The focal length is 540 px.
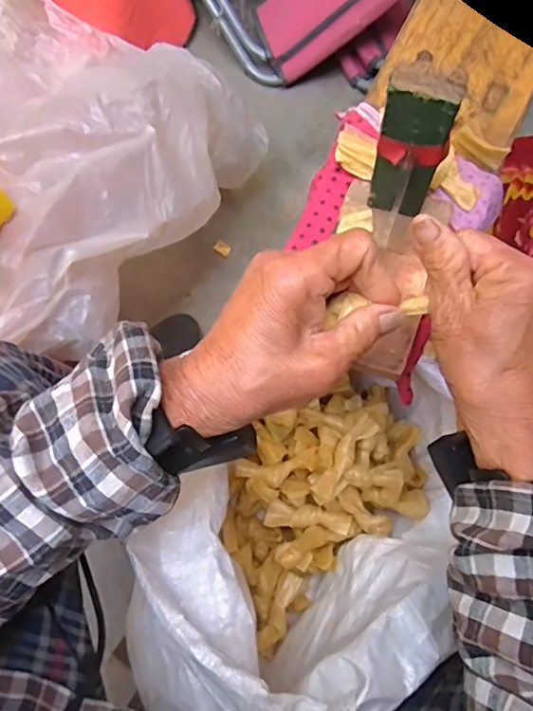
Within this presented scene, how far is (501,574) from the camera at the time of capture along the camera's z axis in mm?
239

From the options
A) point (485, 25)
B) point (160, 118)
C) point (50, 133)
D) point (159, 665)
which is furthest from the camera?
point (160, 118)

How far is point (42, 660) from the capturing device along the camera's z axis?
0.33 metres

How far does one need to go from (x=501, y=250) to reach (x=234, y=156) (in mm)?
528

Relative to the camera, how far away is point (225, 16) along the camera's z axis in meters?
0.86

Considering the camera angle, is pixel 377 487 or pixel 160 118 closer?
pixel 377 487

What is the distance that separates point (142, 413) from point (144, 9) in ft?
2.75

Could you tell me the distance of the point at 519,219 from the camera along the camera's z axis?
0.72 meters

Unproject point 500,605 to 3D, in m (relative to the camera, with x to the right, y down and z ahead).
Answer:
(0.106, 0.113, 0.244)

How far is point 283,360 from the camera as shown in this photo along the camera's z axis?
24.9 centimetres

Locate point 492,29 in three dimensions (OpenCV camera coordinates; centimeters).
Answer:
(18.7, -27.0, 44.7)

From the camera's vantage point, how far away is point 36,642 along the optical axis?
1.065 feet

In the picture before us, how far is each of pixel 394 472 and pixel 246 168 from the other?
0.48 m

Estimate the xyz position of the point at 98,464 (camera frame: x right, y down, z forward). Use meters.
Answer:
(-0.074, 0.048, 0.237)

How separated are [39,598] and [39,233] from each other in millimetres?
307

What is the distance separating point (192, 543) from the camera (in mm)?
376

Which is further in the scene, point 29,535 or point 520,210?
point 520,210

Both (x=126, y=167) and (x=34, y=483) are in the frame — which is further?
(x=126, y=167)

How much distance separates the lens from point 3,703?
30.6 cm

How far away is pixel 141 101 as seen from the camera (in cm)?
54.9

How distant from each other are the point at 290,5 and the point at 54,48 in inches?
14.68

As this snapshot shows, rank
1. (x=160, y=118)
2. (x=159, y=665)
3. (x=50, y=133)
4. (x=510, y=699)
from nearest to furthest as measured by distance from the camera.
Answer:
(x=510, y=699), (x=159, y=665), (x=50, y=133), (x=160, y=118)

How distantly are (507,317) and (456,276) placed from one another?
0.03m
